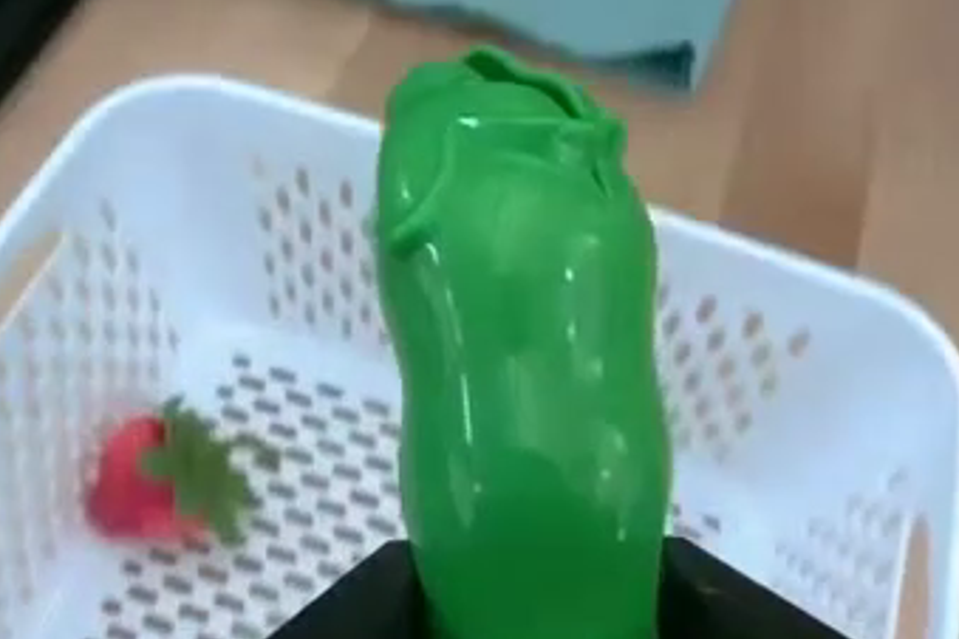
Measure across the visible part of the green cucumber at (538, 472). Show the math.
True span ≈ 2.5 cm
Opposite edges: (399, 485), (670, 461)
Apparent span = √((670 − 399)² + (485 − 461)²) = 272 px
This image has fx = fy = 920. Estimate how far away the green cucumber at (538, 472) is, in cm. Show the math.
Depth = focal length × true span / apparent span = 920 × 2.5 / 272 = 8.5 cm
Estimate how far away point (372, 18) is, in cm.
33.8
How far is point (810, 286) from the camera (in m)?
0.189
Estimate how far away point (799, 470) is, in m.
0.226
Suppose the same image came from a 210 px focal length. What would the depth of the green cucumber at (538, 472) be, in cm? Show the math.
Depth = focal length × true span / apparent span = 210 × 2.5 / 272 = 1.9 cm
